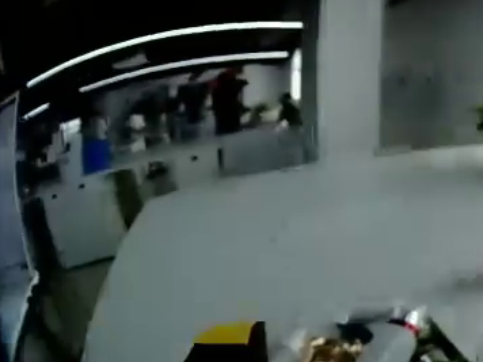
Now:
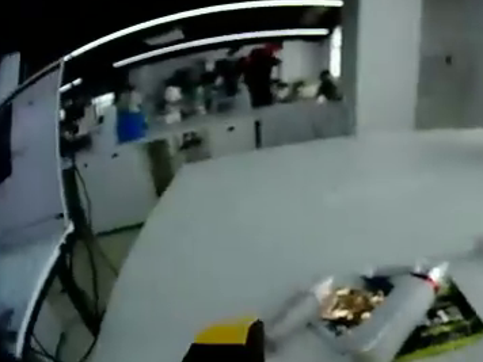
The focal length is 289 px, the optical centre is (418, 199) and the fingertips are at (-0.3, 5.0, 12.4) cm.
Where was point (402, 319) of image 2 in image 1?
out of view
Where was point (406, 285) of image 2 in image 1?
[385, 333]
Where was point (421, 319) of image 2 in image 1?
out of view
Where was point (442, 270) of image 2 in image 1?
[421, 312]
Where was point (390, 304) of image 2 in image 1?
[370, 356]
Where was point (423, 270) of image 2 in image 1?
[402, 315]
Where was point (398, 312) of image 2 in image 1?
out of view
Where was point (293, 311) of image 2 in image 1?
out of view
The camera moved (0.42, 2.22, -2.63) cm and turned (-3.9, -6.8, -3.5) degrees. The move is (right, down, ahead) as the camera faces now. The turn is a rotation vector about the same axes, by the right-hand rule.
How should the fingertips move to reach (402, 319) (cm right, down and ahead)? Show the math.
In image 1: out of view, so can't triangulate
Depth ≈ 26.9 cm
Right of the camera ≈ -1.6 cm
Down from the camera ≈ 12.0 cm
Offset = (right, down, depth) - fingertips = (-1.6, 12.0, 26.9) - (-0.3, 5.0, 12.4) = (-1.3, 7.0, 14.5) cm
Between the fingers? no
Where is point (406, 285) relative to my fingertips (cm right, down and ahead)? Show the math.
In image 1: (385, 333)
Lens distortion: too large to triangulate
Depth ≈ 31.0 cm
Right of the camera ≈ -1.4 cm
Down from the camera ≈ 9.6 cm
Offset = (right, down, depth) - fingertips = (-1.4, 9.6, 31.0) - (-0.3, 5.0, 12.4) = (-1.1, 4.6, 18.6) cm
Between the fingers? no
